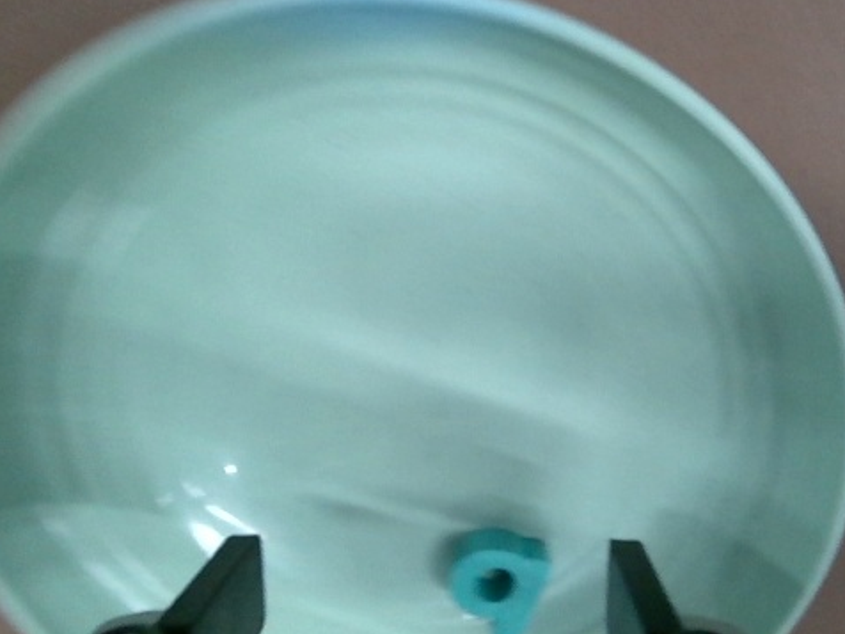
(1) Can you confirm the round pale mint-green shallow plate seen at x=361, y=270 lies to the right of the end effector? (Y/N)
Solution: N
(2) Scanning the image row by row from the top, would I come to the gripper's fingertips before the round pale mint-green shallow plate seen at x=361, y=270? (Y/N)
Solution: N
